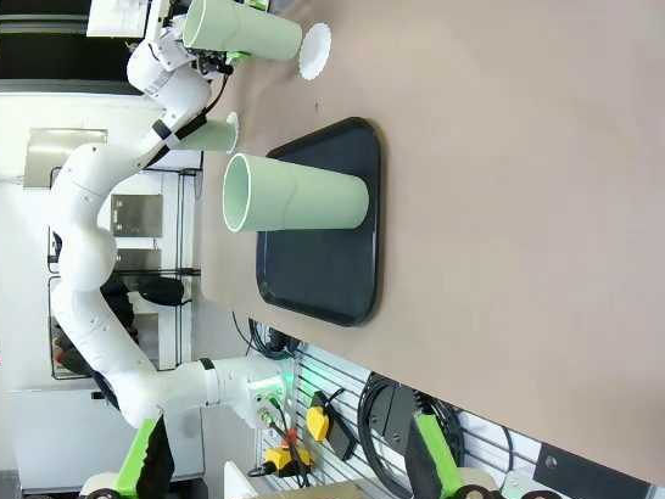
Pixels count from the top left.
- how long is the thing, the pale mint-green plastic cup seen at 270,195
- 6.7 in
